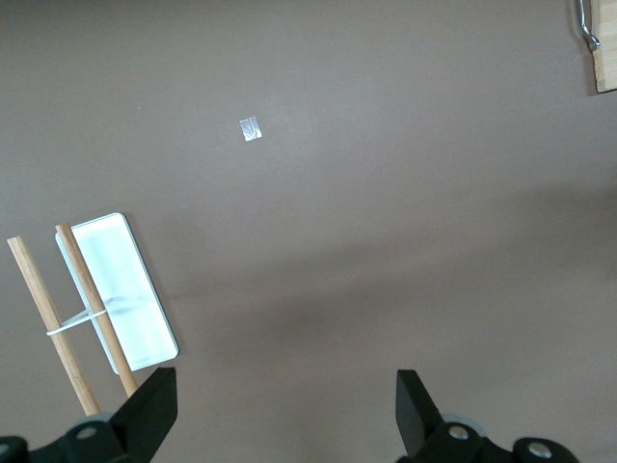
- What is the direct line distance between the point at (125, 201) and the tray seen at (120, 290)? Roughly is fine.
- 14 centimetres or so.
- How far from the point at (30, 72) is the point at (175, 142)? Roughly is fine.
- It's about 22 centimetres.
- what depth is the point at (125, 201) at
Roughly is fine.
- Its depth is about 55 centimetres.
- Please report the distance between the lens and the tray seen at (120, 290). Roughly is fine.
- 57 centimetres, roughly.
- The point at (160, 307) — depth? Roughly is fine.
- The point at (160, 307) sits about 57 centimetres away.
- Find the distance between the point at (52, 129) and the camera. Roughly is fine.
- It's roughly 53 centimetres from the lens.
